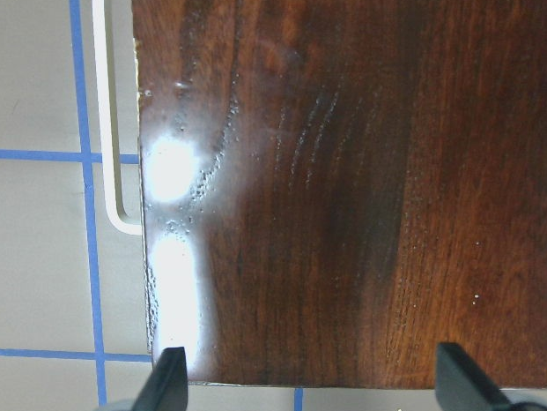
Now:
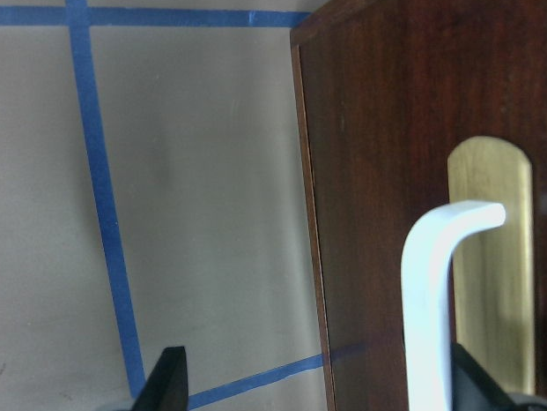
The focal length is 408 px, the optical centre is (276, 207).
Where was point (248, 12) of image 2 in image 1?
out of view
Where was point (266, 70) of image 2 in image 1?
out of view
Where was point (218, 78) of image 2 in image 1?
out of view
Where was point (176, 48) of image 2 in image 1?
out of view
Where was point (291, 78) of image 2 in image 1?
out of view
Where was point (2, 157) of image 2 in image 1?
out of view
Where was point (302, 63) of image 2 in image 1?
out of view
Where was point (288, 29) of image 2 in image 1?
out of view
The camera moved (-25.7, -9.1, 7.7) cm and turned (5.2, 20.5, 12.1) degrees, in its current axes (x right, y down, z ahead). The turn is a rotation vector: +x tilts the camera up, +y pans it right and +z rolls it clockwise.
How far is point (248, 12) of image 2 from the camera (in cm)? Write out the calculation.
Same point in image 1: out of view, so can't triangulate
Depth ≈ 25.5 cm
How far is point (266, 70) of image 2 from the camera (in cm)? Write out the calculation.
Same point in image 1: out of view, so can't triangulate
Depth ≈ 26.3 cm
